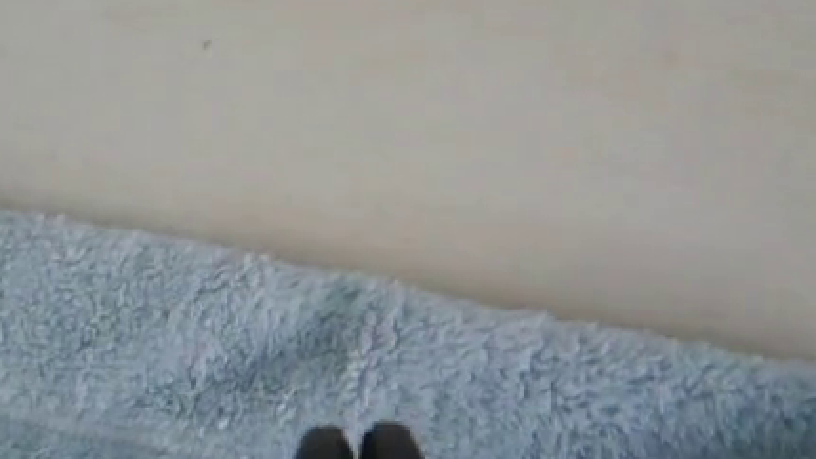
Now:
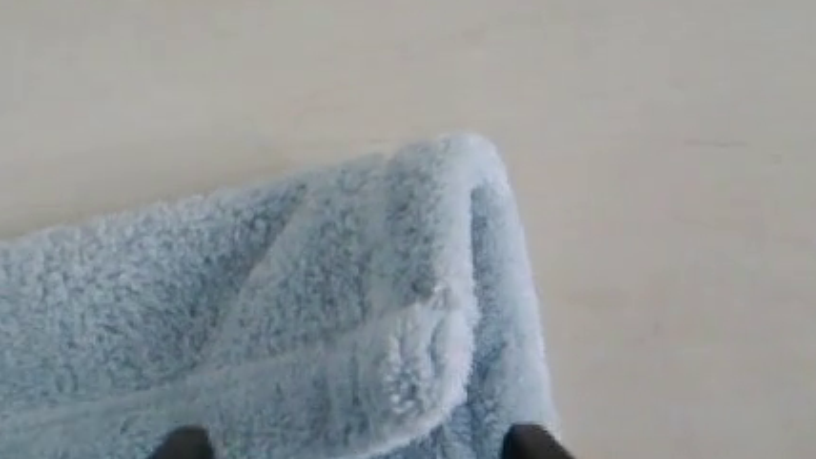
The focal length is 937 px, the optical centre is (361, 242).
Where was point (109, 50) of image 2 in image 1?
[647, 132]
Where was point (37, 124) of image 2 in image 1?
[539, 183]
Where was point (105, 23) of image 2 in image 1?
[652, 100]
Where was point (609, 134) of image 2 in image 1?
out of view
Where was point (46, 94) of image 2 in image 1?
[559, 154]
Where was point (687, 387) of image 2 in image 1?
out of view
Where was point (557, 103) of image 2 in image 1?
out of view
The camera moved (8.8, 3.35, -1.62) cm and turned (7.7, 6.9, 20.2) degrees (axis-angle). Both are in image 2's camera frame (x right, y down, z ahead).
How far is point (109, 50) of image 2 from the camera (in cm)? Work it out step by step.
Same point in image 1: (647, 132)
Lens distortion: small
Corrected for the turn = (647, 132) rotated by (-7.7, -6.9, -20.2) degrees = (495, 188)
Disparity in x = 495 - 109 = 386 px
Pixels from centre = 495 - 361 = 134 px
Depth = (focal length * move right - pixels from centre * move ahead) / disparity = (937 * 8.8 - 134 * (-1.62)) / 386 = (8245.6 - (-217.08)) / 386 = 8462.68 / 386 = 21.9 cm
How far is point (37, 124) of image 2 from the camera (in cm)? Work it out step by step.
Same point in image 1: (539, 183)
Lens distortion: small
Corrected for the turn = (539, 183) rotated by (-7.7, -6.9, -20.2) degrees = (417, 269)
Disparity in x = 417 - 37 = 380 px
Pixels from centre = 417 - 361 = 56 px
Depth = (focal length * move right - pixels from centre * move ahead) / disparity = (937 * 8.8 - 56 * (-1.62)) / 380 = (8245.6 - (-90.72)) / 380 = 8336.32 / 380 = 21.9 cm
